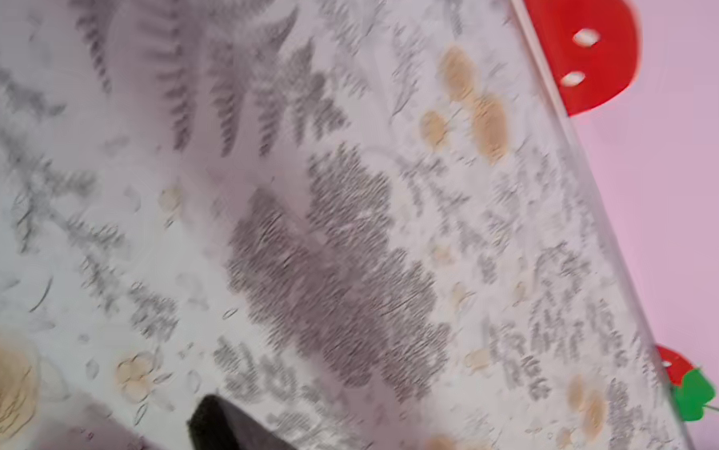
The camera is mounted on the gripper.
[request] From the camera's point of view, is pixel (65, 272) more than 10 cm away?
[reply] Yes
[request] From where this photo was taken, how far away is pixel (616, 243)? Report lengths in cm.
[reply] 47.9 cm
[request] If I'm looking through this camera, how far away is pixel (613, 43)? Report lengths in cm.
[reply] 38.9 cm
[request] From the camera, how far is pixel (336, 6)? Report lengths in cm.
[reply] 28.3 cm
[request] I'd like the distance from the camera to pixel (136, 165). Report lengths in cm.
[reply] 21.8 cm
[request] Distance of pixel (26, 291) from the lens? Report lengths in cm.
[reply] 19.2 cm
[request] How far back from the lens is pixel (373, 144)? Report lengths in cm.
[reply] 29.2 cm
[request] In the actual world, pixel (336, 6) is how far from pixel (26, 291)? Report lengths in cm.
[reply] 17.8 cm
